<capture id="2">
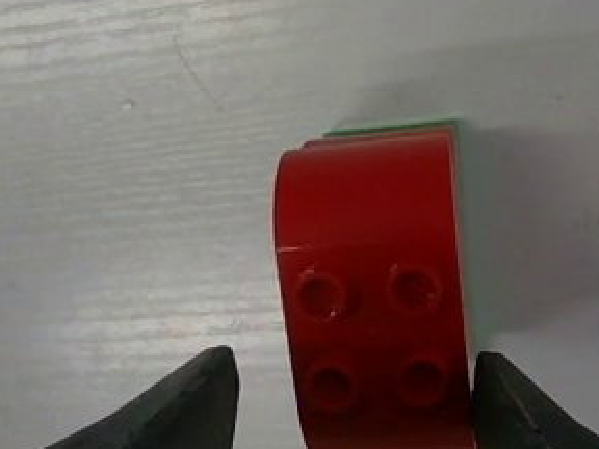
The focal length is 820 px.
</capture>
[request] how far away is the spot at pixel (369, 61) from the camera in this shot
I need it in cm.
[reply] roughly 19.9 centimeters
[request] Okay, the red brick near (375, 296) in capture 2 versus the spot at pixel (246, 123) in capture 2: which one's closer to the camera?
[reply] the red brick near (375, 296) in capture 2
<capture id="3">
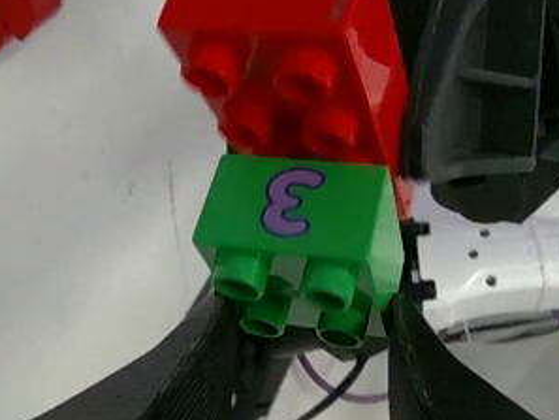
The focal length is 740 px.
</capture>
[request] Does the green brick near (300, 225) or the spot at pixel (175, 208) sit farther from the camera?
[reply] the spot at pixel (175, 208)
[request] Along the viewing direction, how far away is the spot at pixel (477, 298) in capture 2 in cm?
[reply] roughly 20.4 centimeters
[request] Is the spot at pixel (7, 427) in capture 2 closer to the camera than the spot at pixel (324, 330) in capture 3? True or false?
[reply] false
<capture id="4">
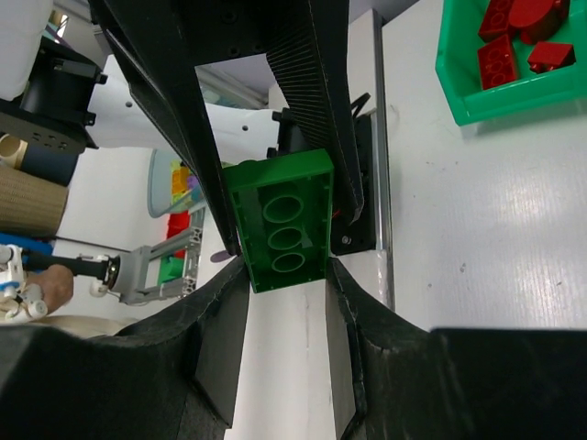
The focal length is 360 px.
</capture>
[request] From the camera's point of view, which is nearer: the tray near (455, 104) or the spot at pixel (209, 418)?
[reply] the spot at pixel (209, 418)
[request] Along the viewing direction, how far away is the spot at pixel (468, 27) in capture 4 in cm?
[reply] roughly 38.3 centimeters
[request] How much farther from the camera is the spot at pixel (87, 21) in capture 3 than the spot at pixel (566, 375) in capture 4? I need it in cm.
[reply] 47.2 centimeters
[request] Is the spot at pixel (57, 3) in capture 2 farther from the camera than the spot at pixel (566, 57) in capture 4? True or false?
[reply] false
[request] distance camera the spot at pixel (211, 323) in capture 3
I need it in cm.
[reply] roughly 12.5 centimeters
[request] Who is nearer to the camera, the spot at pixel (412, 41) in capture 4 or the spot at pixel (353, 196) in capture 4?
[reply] the spot at pixel (353, 196) in capture 4
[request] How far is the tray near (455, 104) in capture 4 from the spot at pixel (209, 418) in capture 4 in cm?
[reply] roughly 37.2 centimeters
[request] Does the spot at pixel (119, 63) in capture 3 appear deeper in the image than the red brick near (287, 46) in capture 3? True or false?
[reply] true
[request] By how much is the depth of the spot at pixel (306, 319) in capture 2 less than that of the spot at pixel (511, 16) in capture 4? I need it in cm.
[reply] 21.2 centimeters
